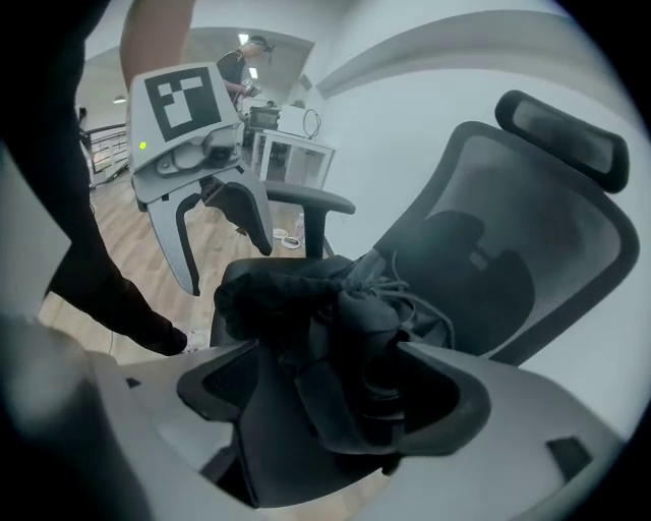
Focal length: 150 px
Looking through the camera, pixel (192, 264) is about 111mm away.
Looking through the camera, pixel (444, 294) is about 290mm away.
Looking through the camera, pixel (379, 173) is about 667mm away.
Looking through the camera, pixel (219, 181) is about 128mm away.
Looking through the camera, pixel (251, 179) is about 155mm away.
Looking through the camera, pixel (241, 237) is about 1170mm away.
